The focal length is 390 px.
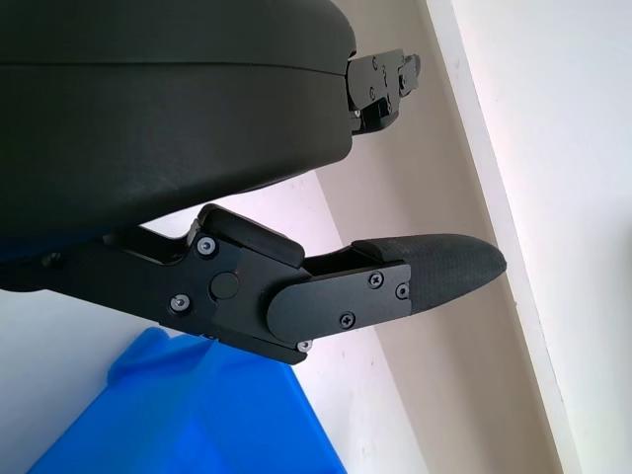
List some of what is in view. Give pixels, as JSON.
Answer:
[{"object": "tray", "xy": [189, 414]}]

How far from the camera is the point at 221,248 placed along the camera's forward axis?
3.02 inches
